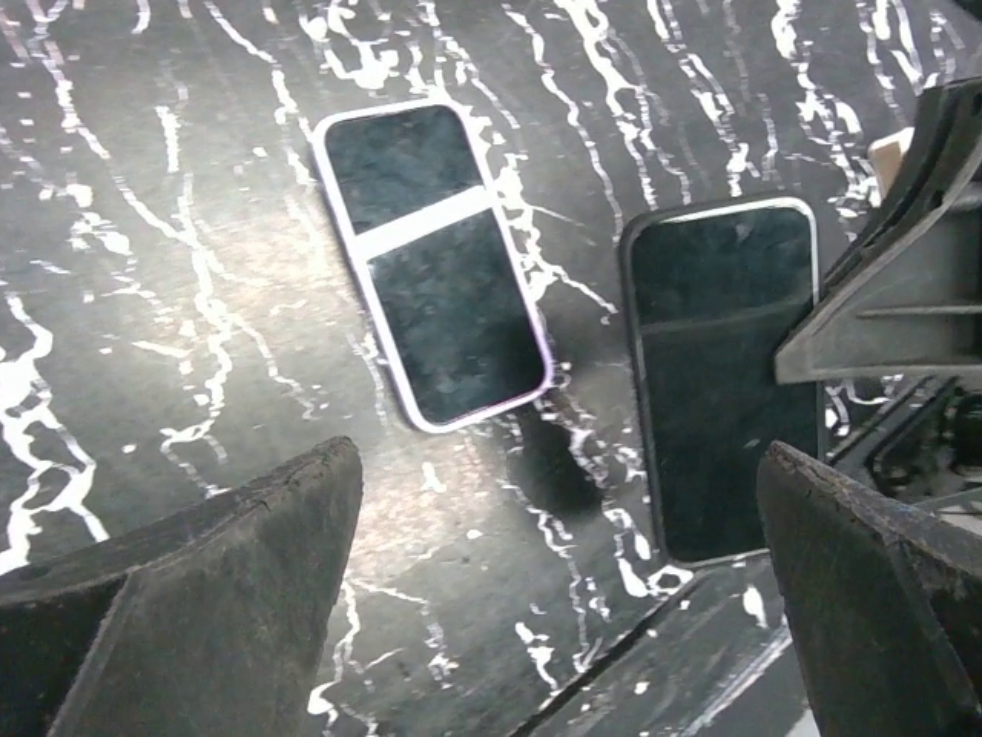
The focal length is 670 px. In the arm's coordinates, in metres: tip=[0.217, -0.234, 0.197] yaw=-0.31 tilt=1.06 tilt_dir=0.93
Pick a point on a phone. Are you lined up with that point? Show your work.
Phone: pixel (401, 168)
Where the gripper would land if it went straight down: (369, 445)
Gap right in the picture ≈ 0.008 m
Gap up in the picture ≈ 0.127 m
Picture right, in the arm's axes = (cos(yaw), sin(yaw)) = (cos(-0.31), sin(-0.31)) = (0.952, -0.305)
Picture up, in the arm's axes = (-sin(yaw), cos(yaw)) = (0.305, 0.952)
Move = gap right × picture right + gap up × picture up = 0.008 × (0.952, -0.305) + 0.127 × (0.305, 0.952) = (0.046, 0.118) m
New position = tip + move = (0.217, -0.234) + (0.046, 0.118) = (0.263, -0.116) m
Distance to move = √(0.046² + 0.118²) = 0.127 m
Lined up (within 0.02 m)? 0.127 ≥ 0.02, so no
